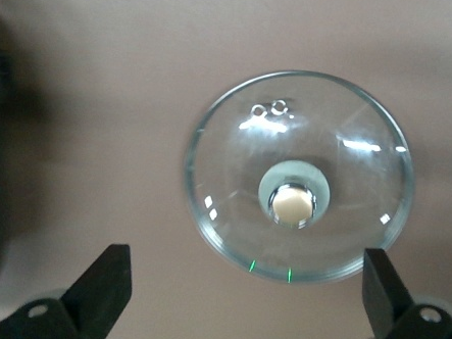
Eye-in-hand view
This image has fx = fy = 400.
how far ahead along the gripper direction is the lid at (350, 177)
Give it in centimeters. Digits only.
25.6
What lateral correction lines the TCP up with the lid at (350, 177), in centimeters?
right 9.3
